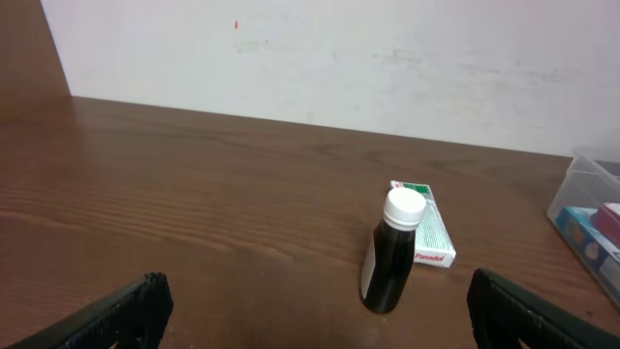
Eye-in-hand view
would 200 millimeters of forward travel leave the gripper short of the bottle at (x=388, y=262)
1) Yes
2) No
2) No
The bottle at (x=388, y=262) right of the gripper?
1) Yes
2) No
1) Yes
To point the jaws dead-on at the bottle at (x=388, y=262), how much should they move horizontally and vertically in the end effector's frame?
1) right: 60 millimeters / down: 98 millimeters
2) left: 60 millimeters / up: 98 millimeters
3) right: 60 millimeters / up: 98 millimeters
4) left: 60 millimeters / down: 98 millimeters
1) right: 60 millimeters / down: 98 millimeters
